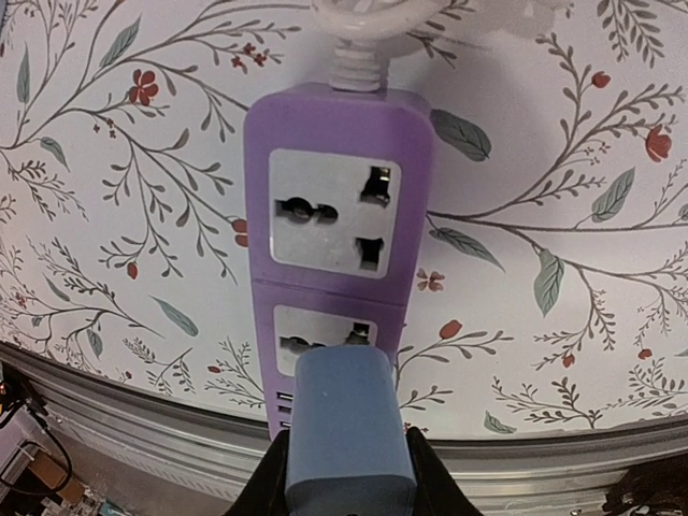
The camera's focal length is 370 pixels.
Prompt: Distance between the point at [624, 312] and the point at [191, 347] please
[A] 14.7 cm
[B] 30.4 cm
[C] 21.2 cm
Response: [C]

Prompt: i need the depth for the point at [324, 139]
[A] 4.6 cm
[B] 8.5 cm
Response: [B]

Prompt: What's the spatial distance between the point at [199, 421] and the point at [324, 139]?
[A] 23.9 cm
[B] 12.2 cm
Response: [A]

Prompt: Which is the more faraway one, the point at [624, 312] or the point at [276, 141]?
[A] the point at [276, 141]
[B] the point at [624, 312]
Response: [B]

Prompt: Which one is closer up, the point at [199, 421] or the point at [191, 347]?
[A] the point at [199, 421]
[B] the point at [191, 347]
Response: [B]

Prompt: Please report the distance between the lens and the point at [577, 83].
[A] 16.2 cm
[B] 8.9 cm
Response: [B]

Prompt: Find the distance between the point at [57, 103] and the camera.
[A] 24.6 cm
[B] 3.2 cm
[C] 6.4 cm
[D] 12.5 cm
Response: [D]

